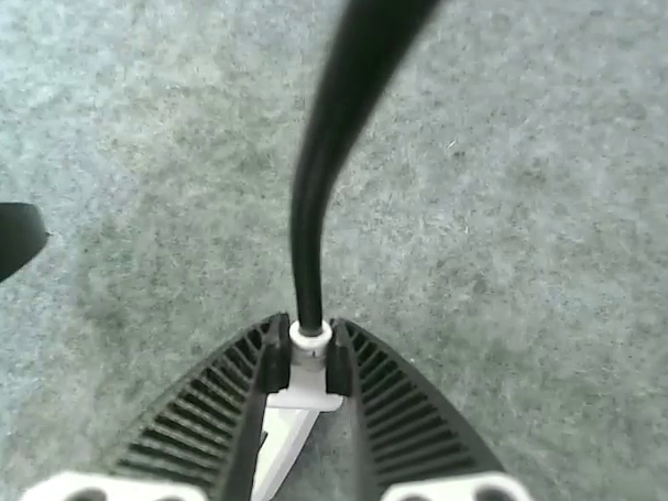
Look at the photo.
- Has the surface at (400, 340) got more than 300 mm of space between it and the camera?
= no
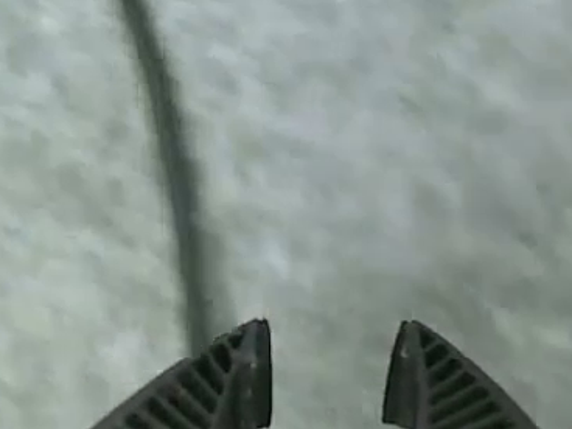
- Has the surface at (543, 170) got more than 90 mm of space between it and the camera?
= yes
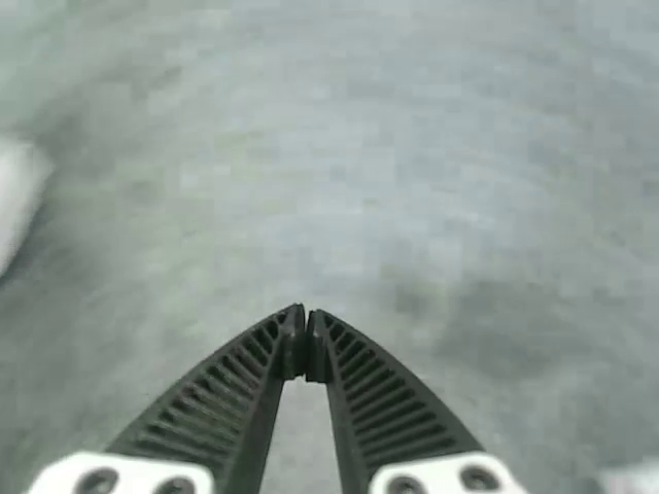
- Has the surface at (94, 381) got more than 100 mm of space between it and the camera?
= yes
